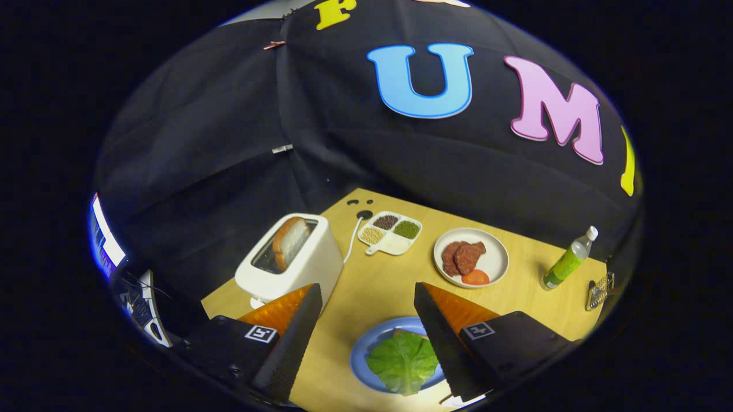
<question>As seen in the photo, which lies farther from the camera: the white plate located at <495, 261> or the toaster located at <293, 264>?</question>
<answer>The white plate is further.</answer>
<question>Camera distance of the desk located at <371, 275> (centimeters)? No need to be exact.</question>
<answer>42 cm or so.</answer>
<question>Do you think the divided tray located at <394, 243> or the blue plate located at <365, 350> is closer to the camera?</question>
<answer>Pretty sure it's the blue plate.</answer>
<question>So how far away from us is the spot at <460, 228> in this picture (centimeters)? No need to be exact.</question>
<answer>47 cm.</answer>
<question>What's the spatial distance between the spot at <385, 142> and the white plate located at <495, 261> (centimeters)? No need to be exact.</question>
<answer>Straight line: 56 cm.</answer>
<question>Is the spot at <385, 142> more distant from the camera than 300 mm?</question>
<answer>yes</answer>
